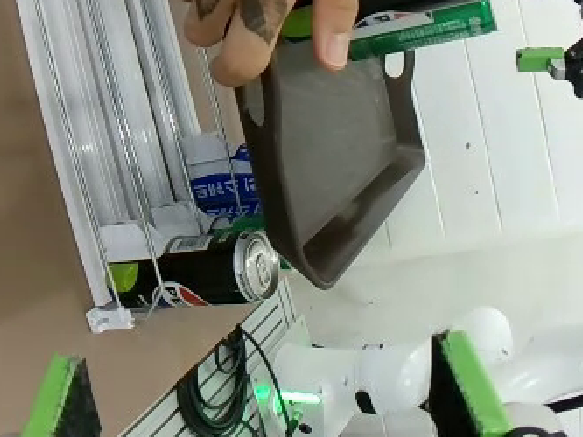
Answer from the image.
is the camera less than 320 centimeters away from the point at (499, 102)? yes
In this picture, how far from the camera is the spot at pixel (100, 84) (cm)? 53.1
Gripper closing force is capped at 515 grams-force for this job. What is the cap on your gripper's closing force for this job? The closing force is capped at 515 grams-force.
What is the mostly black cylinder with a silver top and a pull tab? A drink can
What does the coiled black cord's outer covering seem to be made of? Rubber or plastic
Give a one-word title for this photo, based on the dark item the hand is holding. Tray
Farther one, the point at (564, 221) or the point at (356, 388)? point at (564, 221)
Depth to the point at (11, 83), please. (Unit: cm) 44.7
